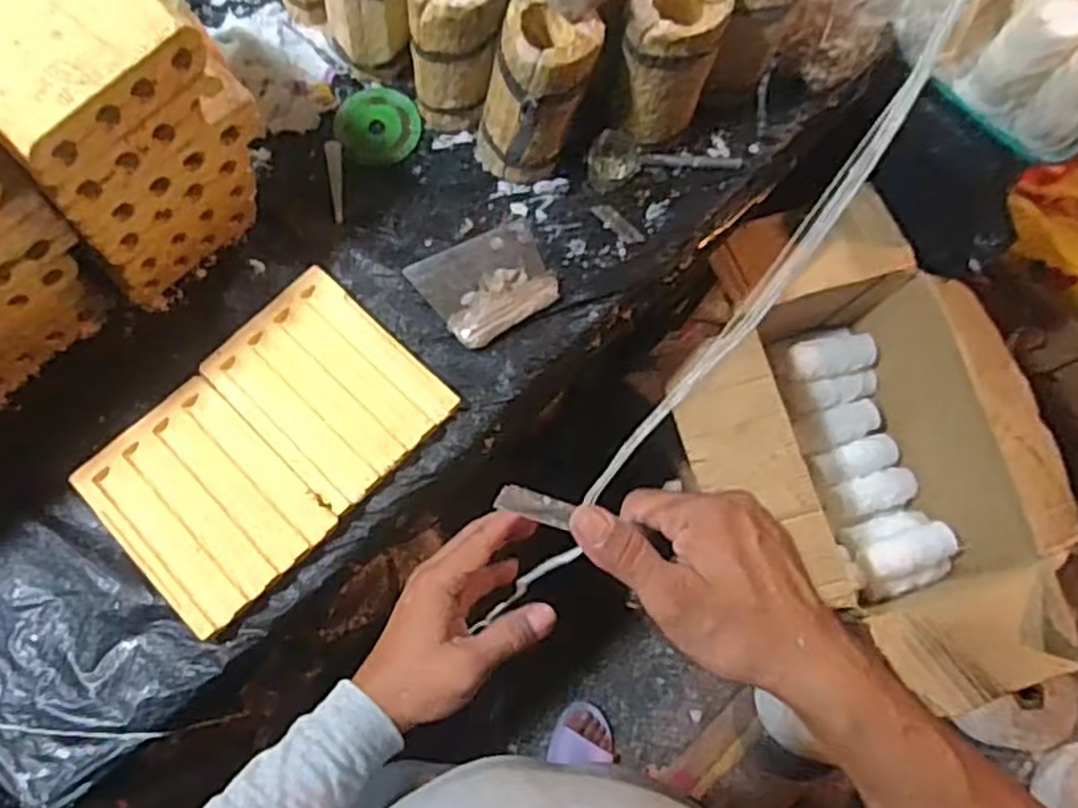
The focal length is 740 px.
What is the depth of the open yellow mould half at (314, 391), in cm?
72.1
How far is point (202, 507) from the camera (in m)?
0.693
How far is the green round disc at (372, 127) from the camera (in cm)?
81.0
